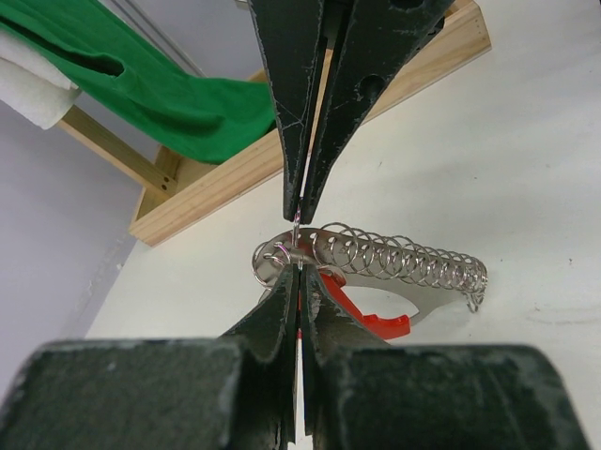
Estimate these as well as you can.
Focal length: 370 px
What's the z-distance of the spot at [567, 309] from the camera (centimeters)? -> 22.5 cm
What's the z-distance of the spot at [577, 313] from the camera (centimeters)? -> 22.1 cm
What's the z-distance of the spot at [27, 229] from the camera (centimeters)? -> 57.1 cm
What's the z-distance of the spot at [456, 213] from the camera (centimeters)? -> 31.0 cm
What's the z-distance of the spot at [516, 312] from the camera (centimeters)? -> 24.1 cm
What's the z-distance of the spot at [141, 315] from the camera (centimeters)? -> 51.9 cm
